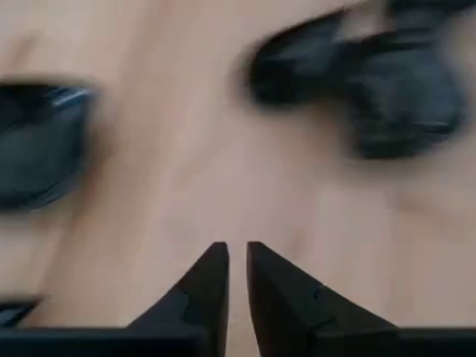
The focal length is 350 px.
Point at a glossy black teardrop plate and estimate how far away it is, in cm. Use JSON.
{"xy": [7, 158], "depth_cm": 19.7}
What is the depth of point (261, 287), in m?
0.09
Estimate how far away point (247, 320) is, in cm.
19.4
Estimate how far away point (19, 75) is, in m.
0.24
